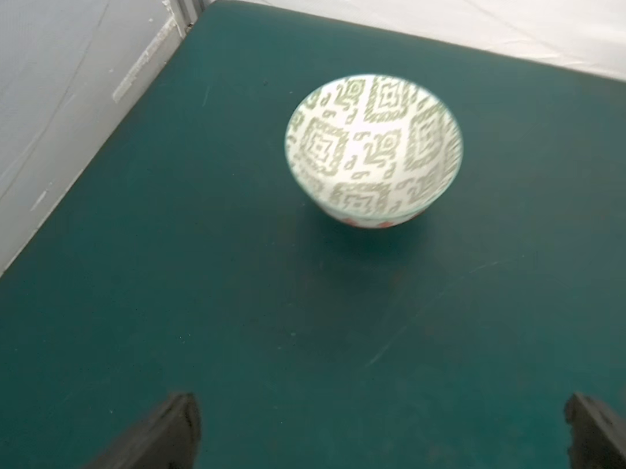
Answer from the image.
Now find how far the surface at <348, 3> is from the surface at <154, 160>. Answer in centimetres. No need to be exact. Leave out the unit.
24
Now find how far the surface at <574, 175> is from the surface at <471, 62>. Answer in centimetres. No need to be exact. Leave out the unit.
15
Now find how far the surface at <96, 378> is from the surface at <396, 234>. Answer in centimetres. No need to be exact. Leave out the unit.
20
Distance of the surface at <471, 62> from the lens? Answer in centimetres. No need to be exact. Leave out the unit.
35
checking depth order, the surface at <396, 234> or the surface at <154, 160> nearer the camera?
surface at <396, 234>
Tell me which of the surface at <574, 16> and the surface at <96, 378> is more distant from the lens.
surface at <574, 16>
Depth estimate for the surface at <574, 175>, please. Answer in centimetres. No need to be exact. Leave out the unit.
28
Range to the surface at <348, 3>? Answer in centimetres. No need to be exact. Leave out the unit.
38
